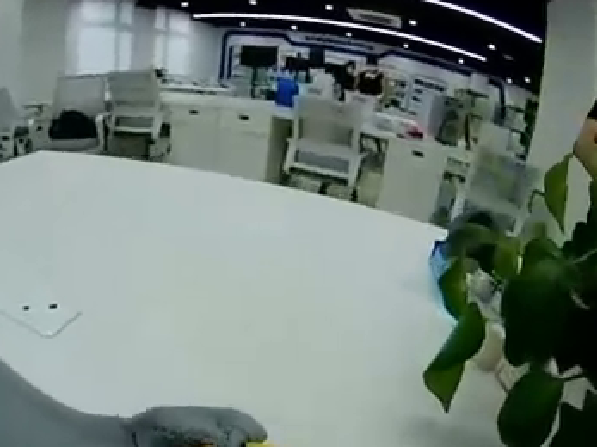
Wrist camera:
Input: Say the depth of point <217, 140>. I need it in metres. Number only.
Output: 2.534
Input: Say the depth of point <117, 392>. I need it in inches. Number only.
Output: 9.8
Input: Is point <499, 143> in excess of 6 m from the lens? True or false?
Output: False.
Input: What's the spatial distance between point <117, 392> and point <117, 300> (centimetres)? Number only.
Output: 13.6
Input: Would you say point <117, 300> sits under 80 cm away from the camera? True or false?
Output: True.
